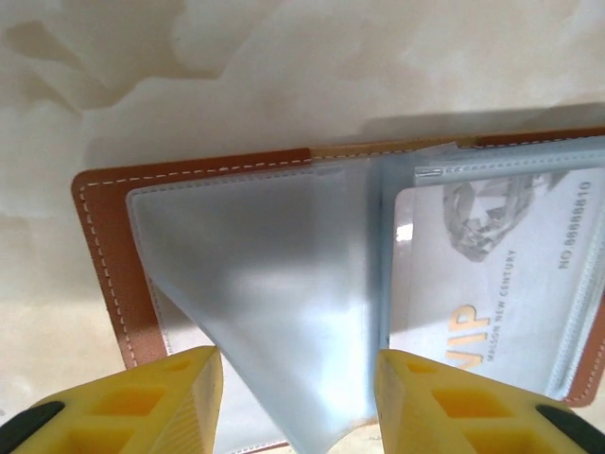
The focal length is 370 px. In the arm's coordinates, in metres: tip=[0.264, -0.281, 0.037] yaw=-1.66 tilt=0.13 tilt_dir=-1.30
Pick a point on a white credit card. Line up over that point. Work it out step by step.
White credit card: pixel (494, 257)
Going straight down, the gripper lands at: (292, 324)
Error right in the image ≈ 0.052 m
Error up in the image ≈ 0.024 m
Image right, in the arm's axes = (cos(yaw), sin(yaw)) = (cos(-1.66), sin(-1.66)) = (-0.089, -0.996)
Image up, in the arm's axes = (-sin(yaw), cos(yaw)) = (0.996, -0.089)
Move = error right * image right + error up * image up = 0.052 * (-0.089, -0.996) + 0.024 * (0.996, -0.089) = (0.019, -0.054) m
New position = tip + move = (0.264, -0.281) + (0.019, -0.054) = (0.283, -0.335) m
Length of the move = sqrt(0.019^2 + (-0.054)^2) = 0.057 m
Lined up already (within 0.02 m)? 0.057 >= 0.02, so no
